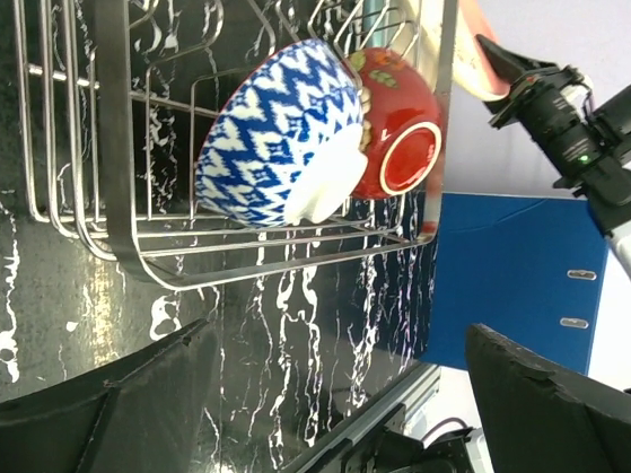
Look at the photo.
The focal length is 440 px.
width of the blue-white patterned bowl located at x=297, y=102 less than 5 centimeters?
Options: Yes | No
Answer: No
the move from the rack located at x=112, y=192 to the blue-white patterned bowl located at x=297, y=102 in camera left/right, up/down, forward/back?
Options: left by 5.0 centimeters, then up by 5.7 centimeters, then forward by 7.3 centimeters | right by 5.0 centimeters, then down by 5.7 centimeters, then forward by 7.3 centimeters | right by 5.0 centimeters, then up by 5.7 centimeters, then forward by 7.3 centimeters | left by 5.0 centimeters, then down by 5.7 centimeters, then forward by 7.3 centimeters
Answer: right by 5.0 centimeters, then up by 5.7 centimeters, then forward by 7.3 centimeters
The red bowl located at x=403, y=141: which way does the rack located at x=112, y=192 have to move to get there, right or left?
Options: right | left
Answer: right
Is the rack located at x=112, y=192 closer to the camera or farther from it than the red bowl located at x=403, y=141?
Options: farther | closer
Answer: closer
